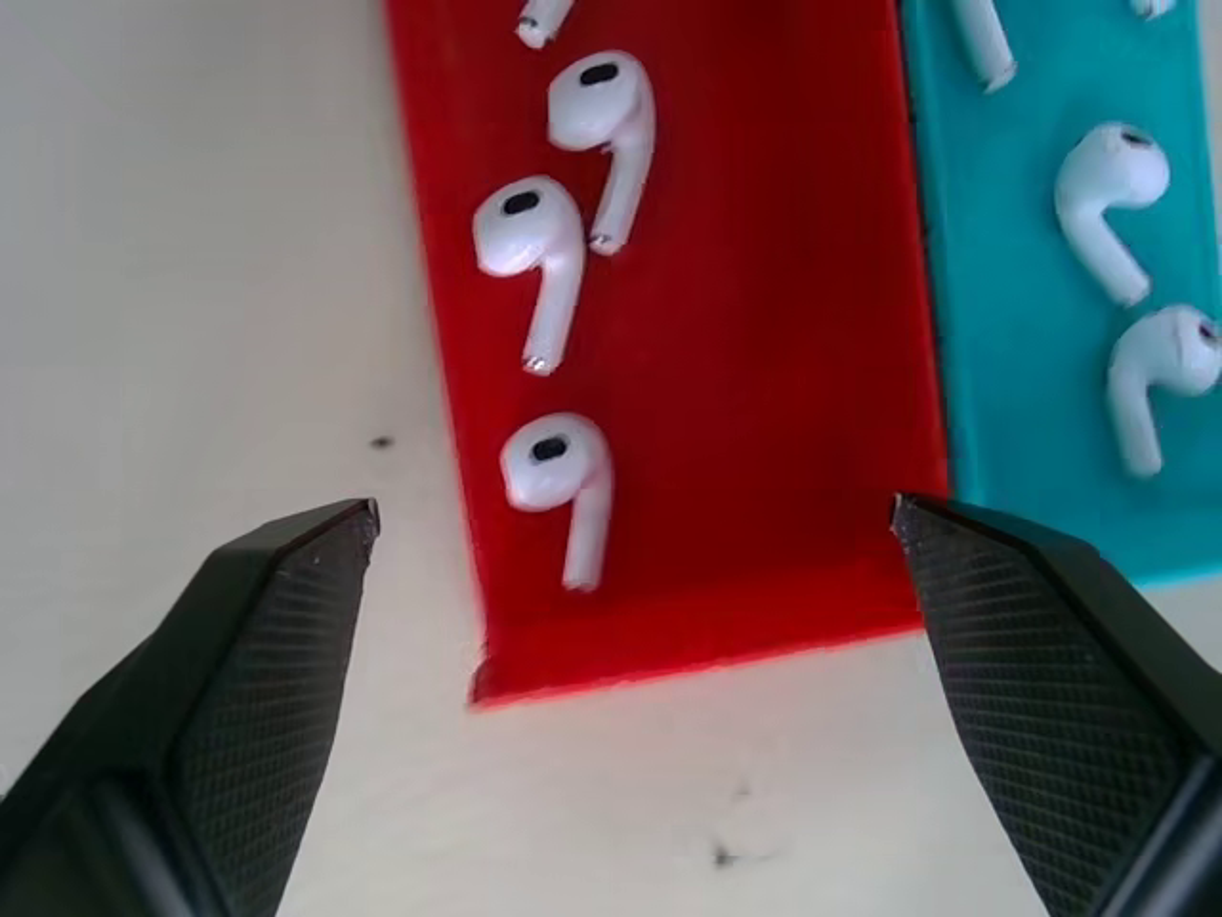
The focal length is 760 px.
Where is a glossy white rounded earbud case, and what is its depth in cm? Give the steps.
Pixel: (558, 459)
Endpoints: (547, 417), (579, 588)
Span in the image = √((579 - 547)² + (588 - 417)²) = 174 px
Actual span ≈ 3.0 cm
Distance from the camera = focal length × actual span / span in the image = 760 × 3.0 / 174 = 13.1 cm
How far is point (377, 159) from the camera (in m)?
0.140
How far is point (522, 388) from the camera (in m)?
0.138
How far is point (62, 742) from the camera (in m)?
0.056
